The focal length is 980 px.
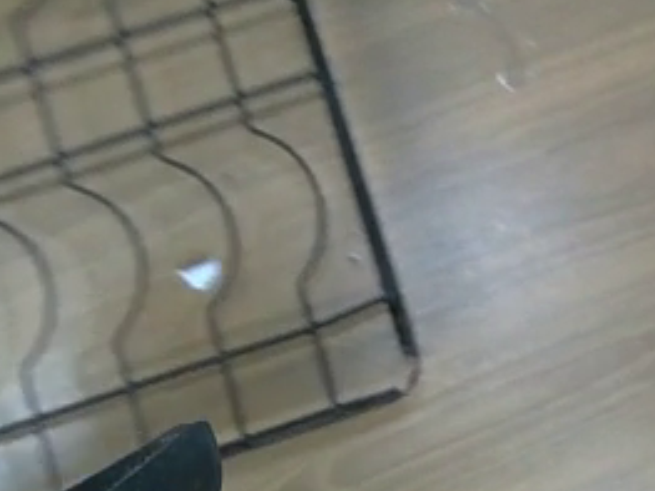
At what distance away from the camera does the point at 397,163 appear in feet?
1.313

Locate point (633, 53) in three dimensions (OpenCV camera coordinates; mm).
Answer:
(126, -80, 396)

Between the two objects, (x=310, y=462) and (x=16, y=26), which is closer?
(x=310, y=462)

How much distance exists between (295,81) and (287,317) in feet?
0.306

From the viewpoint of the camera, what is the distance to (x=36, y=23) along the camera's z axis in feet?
1.379

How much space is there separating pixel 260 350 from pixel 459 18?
0.157 metres

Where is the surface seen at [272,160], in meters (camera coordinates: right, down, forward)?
(-0.021, -0.033, 0.406)

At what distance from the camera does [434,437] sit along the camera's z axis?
15.18 inches

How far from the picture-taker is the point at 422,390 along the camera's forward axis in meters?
0.388

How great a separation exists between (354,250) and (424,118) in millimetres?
61

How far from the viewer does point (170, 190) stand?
1.340ft

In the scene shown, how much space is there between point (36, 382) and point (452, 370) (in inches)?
6.40

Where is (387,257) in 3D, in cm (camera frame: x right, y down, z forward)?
(2.3, 0.5, 36.9)

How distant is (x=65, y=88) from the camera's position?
0.416 meters

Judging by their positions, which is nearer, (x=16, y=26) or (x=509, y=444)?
(x=509, y=444)

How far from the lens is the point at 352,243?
398 mm

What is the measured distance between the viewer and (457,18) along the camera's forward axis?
40.5 centimetres

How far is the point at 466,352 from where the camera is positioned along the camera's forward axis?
388 millimetres

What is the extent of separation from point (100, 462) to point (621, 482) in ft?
0.675

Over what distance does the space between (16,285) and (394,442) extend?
0.161 metres
